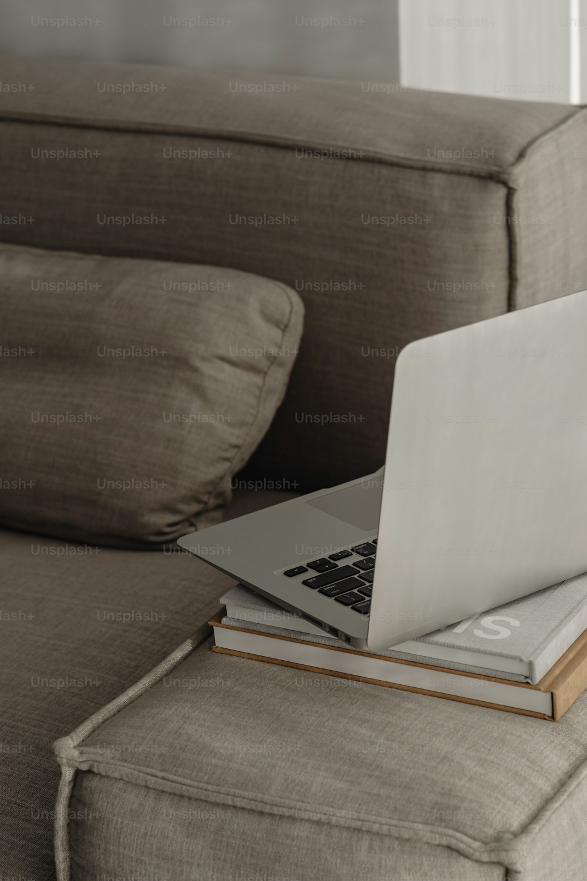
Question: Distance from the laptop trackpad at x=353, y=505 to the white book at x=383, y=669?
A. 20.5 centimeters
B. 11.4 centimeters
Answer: A. 20.5 centimeters

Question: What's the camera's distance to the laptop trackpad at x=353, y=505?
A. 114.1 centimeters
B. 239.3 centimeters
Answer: A. 114.1 centimeters

